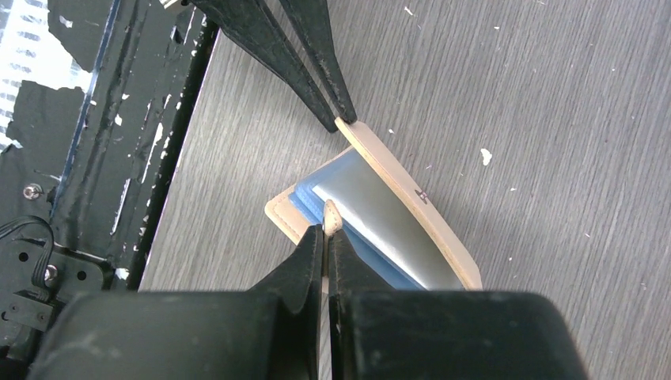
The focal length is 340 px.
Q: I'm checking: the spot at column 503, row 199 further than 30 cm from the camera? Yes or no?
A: no
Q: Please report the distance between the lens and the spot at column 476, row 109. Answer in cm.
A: Depth: 21.9 cm.
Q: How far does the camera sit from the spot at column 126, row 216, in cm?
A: Depth: 22.6 cm.
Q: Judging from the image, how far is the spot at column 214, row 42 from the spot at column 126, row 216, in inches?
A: I'd say 5.1 in.
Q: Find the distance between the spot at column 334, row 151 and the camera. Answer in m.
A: 0.222 m.
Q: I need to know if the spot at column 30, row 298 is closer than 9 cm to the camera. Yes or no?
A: no
